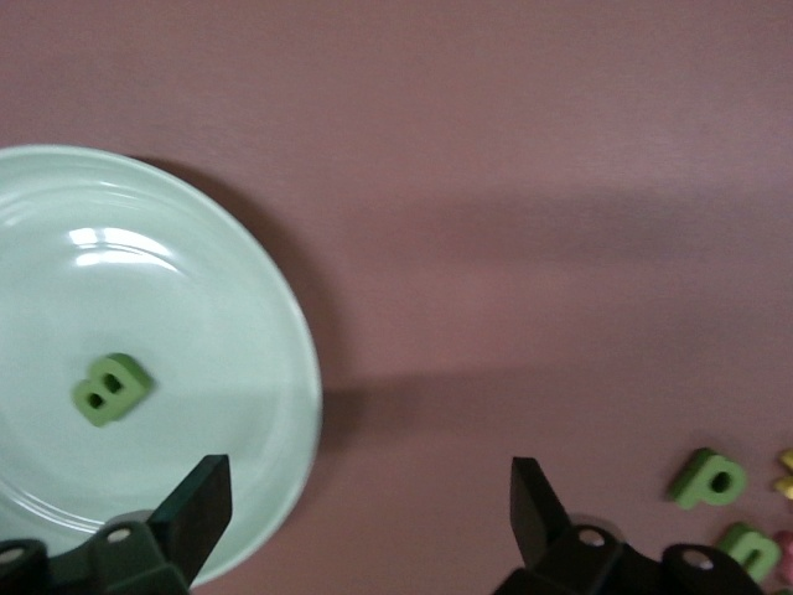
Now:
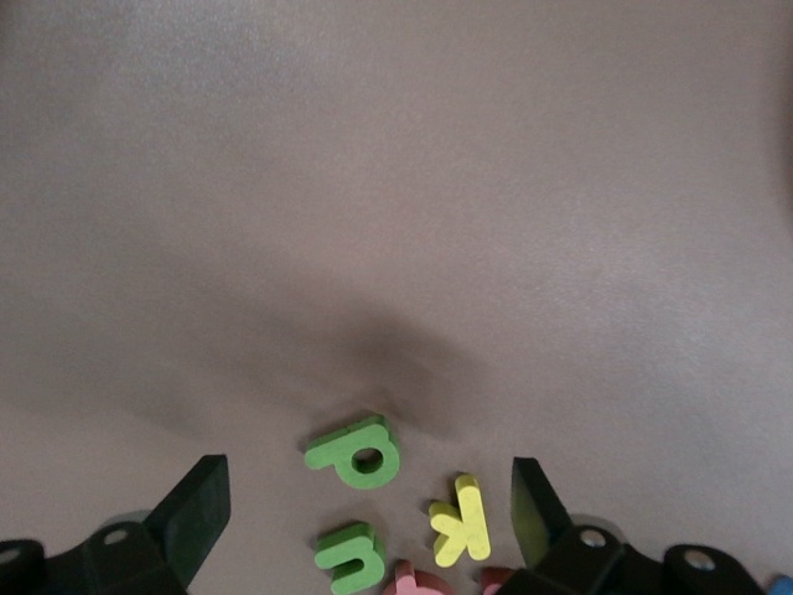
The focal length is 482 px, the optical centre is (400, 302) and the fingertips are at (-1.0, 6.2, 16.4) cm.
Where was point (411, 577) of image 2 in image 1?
out of view
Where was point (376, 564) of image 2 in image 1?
[769, 546]
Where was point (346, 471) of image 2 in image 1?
[709, 497]
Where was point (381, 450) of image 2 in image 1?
[726, 470]
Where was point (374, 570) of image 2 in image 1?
[770, 550]
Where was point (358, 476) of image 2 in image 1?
[719, 495]
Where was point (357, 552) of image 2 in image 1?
[751, 545]
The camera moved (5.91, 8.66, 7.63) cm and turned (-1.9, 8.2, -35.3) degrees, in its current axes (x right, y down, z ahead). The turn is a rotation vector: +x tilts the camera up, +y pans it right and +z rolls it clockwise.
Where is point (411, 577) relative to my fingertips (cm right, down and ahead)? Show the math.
Same point in image 1: out of view, so can't triangulate
Estimated depth: about 18.9 cm
Right of the camera = (x - centre x) * depth / focal length = (411 - 400) * 18.9 / 482 = 0.4 cm
Down from the camera = (y - centre y) * depth / focal length = (577 - 302) * 18.9 / 482 = 10.8 cm
From the fingertips = (right, down, depth) - fingertips = (0.4, 10.8, 18.9) - (-1.0, 6.2, 16.4) = (1.4, 4.6, 2.5) cm
Would closing now pinch that exact spot? no
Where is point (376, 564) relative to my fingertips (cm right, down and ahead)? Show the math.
Same point in image 1: (769, 546)
Lens distortion: small
Without the rotation = (769, 546) rotated by (1.9, -8.2, 35.3) degrees = (489, 645)
Disparity in x = 489 - 376 = 113 px
Pixels from centre = 489 - 400 = 89 px
Depth = (focal length * move right - pixels from centre * move ahead) / disparity = (482 * 5.91 - 89 * 7.63) / 113 = (2848.62 - 679.07) / 113 = 2169.55 / 113 = 19.2 cm
Right of the camera = (x - centre x) * depth / focal length = (376 - 400) * 19.2 / 482 = -1.0 cm
Down from the camera = (y - centre y) * depth / focal length = (564 - 302) * 19.2 / 482 = 10.4 cm
From the fingertips = (right, down, depth) - fingertips = (-1.0, 10.4, 19.2) - (-1.0, 6.2, 16.4) = (0.0, 4.2, 2.8) cm
Would closing now pinch that exact spot? no
